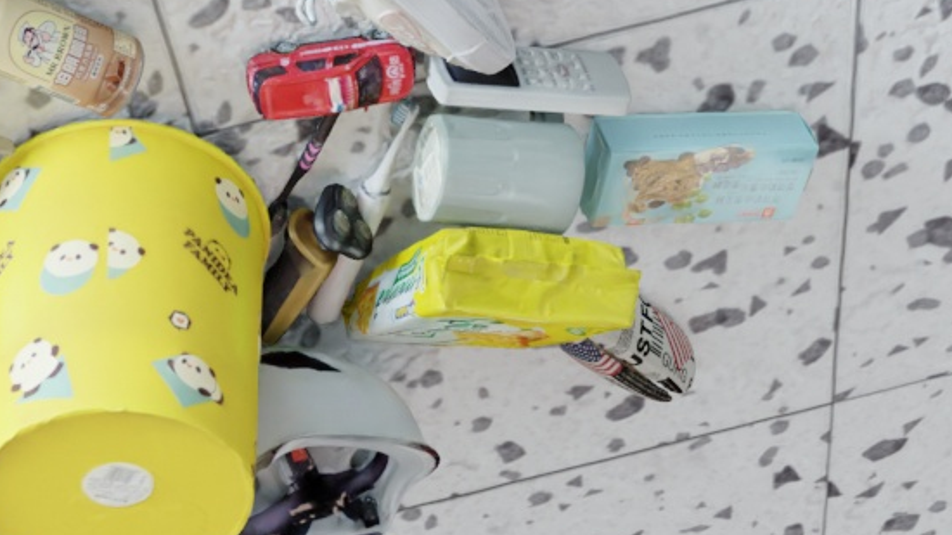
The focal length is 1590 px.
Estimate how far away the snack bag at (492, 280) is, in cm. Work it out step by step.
Endpoints: (357, 287), (640, 300)
Physical size ≈ 21.6 cm
Size in the image = √((640 - 357)² + (300 - 287)²) = 283 px
Depth = focal length × physical size / size in the image = 1590 × 21.6 / 283 = 121.4 cm
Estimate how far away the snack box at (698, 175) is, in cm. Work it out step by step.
Endpoints: (585, 169), (815, 162)
Physical size ≈ 17.9 cm
Size in the image = √((815 - 585)² + (169 - 162)²) = 230 px
Depth = focal length × physical size / size in the image = 1590 × 17.9 / 230 = 123.7 cm
